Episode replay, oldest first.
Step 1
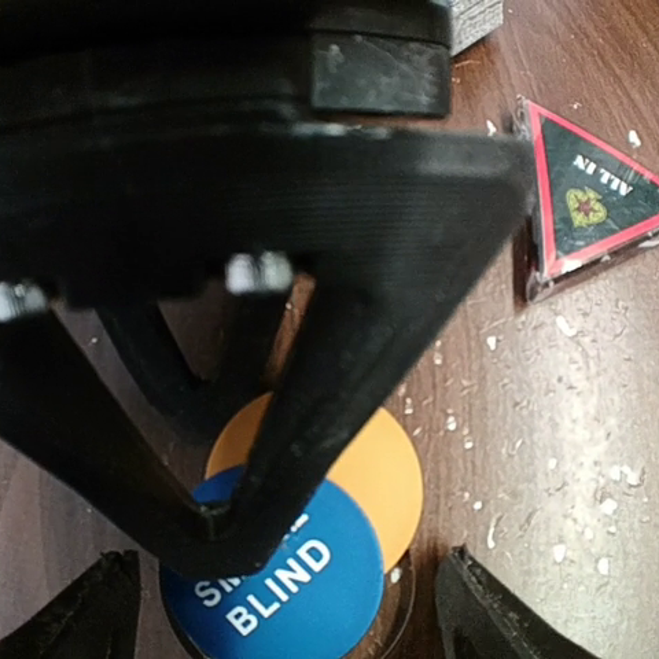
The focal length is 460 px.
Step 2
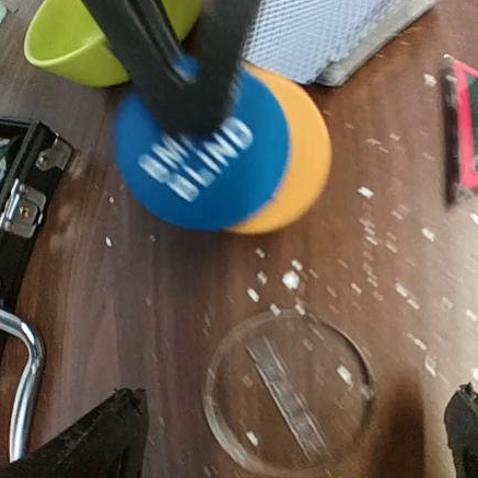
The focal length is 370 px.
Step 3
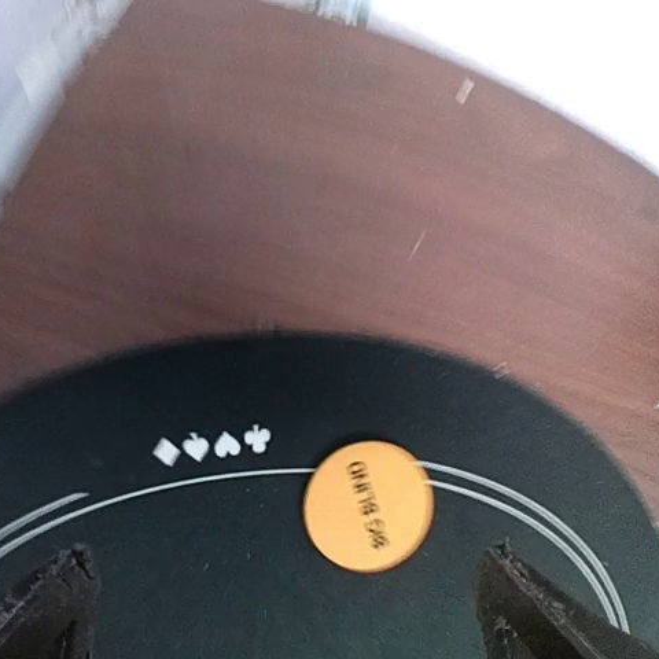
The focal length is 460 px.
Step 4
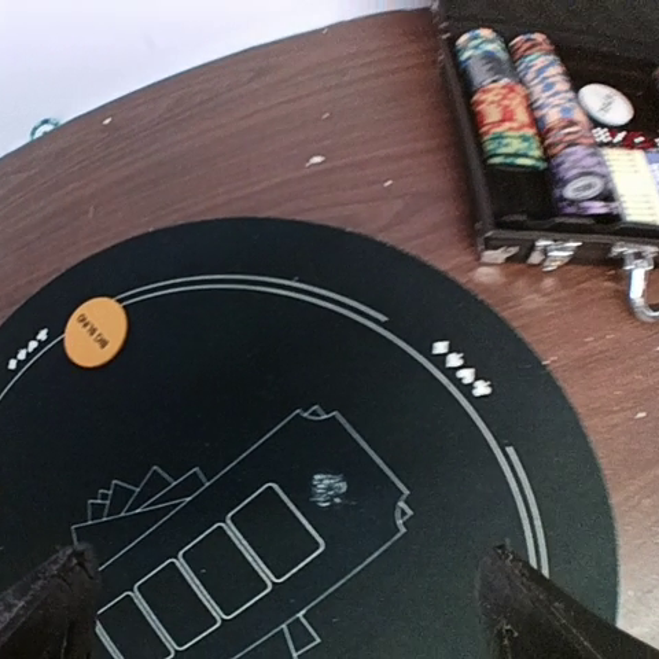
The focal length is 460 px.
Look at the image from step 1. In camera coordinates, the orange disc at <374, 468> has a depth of 9 centimeters.
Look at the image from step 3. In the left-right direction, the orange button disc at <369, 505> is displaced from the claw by 3 centimeters to the right.
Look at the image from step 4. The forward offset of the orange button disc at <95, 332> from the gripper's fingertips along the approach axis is 20 centimeters.
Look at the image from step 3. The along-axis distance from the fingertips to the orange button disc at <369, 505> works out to 6 centimeters.
